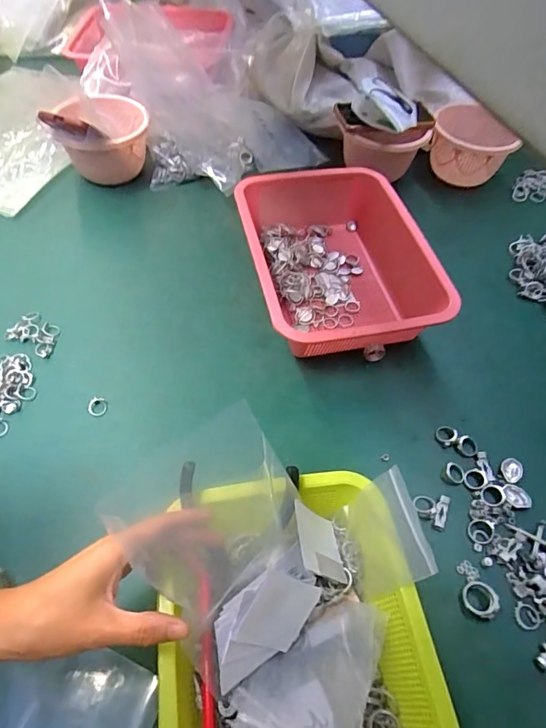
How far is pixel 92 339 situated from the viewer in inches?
22.01

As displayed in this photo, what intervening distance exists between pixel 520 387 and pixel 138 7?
3.038ft

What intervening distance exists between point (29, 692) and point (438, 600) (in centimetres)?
35.1

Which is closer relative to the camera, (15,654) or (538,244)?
(15,654)

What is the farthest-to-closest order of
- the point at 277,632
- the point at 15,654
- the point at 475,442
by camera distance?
the point at 475,442 > the point at 277,632 > the point at 15,654

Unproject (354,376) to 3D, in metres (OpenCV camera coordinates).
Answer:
(0.101, 0.015, 0.553)

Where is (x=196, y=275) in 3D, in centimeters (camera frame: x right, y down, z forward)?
(-11.0, -12.7, 63.8)

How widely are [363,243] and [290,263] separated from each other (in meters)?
0.127

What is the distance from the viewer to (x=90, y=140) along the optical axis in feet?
2.075

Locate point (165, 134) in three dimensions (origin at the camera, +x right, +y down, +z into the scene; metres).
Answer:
(-0.178, -0.379, 0.735)

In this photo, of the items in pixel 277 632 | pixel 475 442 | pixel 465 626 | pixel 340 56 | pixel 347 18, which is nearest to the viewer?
pixel 277 632

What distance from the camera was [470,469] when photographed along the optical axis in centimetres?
47.9

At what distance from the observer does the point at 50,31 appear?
1.030m

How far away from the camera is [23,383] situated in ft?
1.673

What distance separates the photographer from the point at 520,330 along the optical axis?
600 mm

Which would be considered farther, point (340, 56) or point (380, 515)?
point (340, 56)

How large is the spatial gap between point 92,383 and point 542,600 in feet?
1.673

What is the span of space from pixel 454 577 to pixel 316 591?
15.1 cm

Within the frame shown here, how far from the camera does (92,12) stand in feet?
3.084

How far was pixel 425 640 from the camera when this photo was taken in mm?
332

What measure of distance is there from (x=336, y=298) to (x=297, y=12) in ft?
1.583

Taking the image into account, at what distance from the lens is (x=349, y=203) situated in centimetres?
66.5

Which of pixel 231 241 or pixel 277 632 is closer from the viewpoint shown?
pixel 277 632
